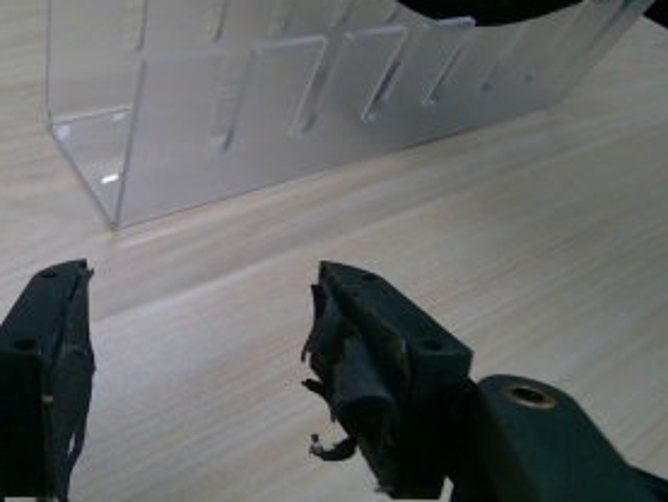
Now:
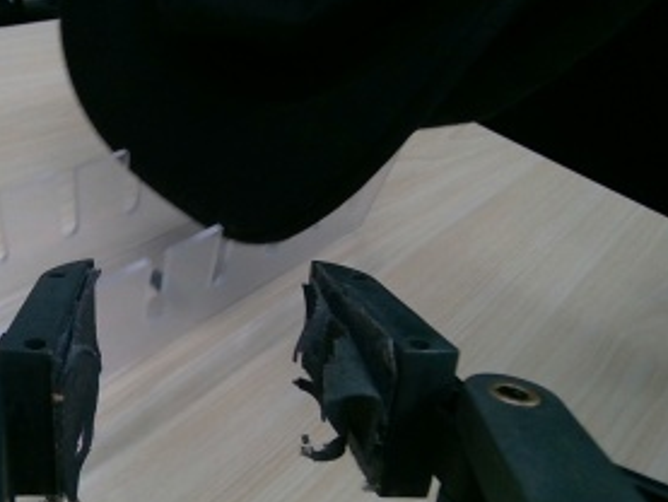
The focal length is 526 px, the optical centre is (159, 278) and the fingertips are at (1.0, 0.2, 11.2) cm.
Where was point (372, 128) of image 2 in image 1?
out of view
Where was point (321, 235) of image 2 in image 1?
[505, 106]
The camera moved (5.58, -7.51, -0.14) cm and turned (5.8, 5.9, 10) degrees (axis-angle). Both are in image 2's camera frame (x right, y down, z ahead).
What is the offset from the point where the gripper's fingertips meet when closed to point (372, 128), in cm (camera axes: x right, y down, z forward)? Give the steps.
In image 1: out of view, so can't triangulate
Estimated depth ≈ 16.1 cm
Right of the camera = (x − centre x) × depth ÷ focal length = (372 − 159) × 16.1 ÷ 526 = 6.5 cm
Down from the camera = (y − centre y) × depth ÷ focal length = (128 − 278) × 16.1 ÷ 526 = -4.6 cm
Offset = (right, down, depth) − fingertips = (6.5, -4.6, 16.1) − (1.0, 0.2, 11.2) = (5.5, -4.8, 4.9) cm
Between the fingers? no
